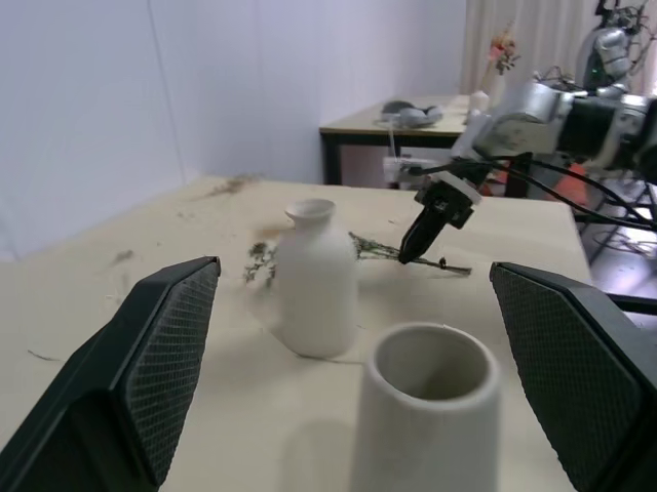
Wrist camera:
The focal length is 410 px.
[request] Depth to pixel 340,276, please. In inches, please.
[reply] 13.1in.
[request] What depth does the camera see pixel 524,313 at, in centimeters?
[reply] 8.9cm.
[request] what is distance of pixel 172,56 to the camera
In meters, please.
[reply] 0.821m.
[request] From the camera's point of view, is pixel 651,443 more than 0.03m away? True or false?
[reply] True.
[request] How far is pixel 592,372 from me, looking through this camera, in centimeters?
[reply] 6.6cm.
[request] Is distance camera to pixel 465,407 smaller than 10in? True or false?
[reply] True.
